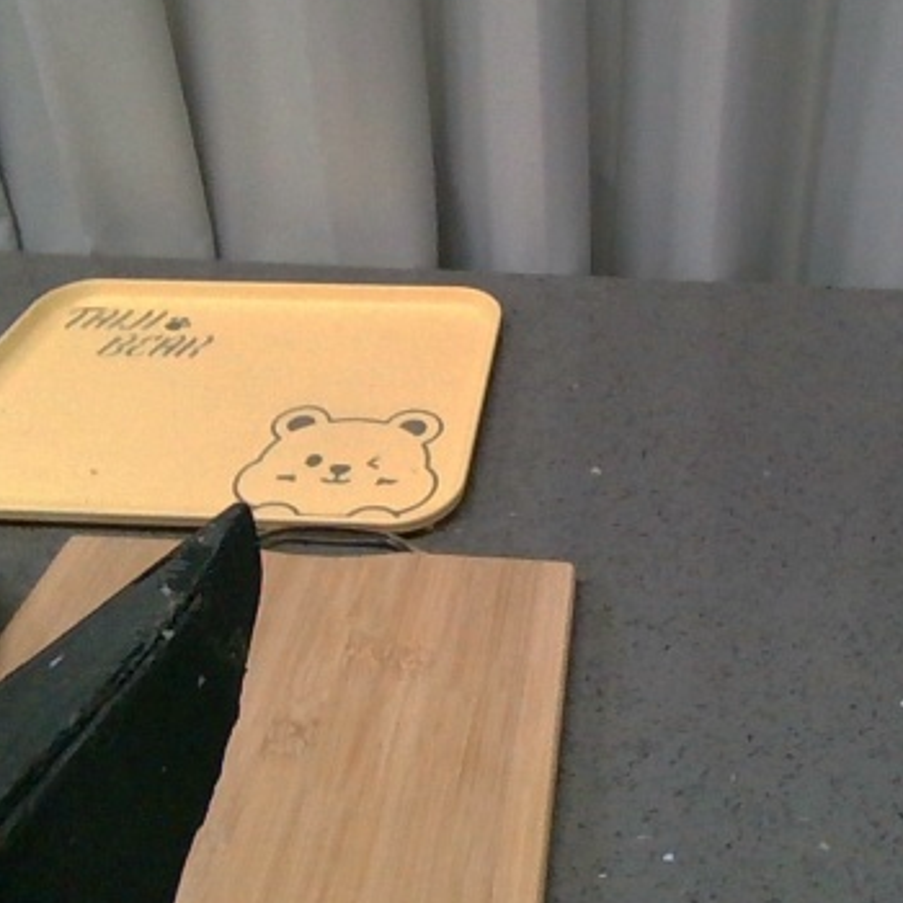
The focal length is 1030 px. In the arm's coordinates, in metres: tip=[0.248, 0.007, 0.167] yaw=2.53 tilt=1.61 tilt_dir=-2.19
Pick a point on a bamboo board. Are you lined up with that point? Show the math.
Bamboo board: pixel (398, 705)
Going straight down, the gripper lands: below the picture
Error right in the picture ~ -0.085 m
Error up in the picture ~ 0.200 m
Picture right, in the arm's axes = (cos(yaw), sin(yaw)) = (cos(2.53), sin(2.53)) = (-0.819, 0.574)
Picture up, in the arm's axes = (-sin(yaw), cos(yaw)) = (-0.574, -0.819)
Move = error right * picture right + error up * picture up = -0.085 * (-0.819, 0.574) + 0.200 * (-0.574, -0.819) = (-0.045, -0.213) m
Target = tip + move = (0.248, 0.007) + (-0.045, -0.213) = (0.203, -0.206) m
Distance to move = sqrt((-0.045)**2 + (-0.213)**2) = 0.218 m
Lined up (within 0.02 m)? 0.218 >= 0.02, so no
